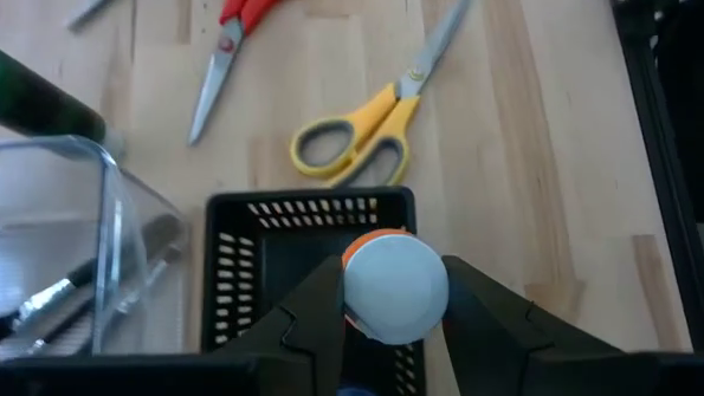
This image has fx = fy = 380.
Prompt: Is the white lid located at [393, 287] or is the black tray located at [243, 207] the farther one from the camera?
1: the white lid 2: the black tray
Response: 2

Prompt: Is pixel [436, 276] or is pixel [401, 23] the farther one from the camera?
1: pixel [401, 23] 2: pixel [436, 276]
Response: 1

Prompt: Is pixel [225, 216] or is pixel [312, 255] the farther one from the camera?
1: pixel [312, 255] 2: pixel [225, 216]
Response: 1

Prompt: Is pixel [225, 14] or is pixel [670, 201] the farther one from the camera?
1: pixel [225, 14] 2: pixel [670, 201]
Response: 1

Prompt: Is pixel [628, 337] less than 50 cm out from the lens?
1: No 2: Yes
Response: 2

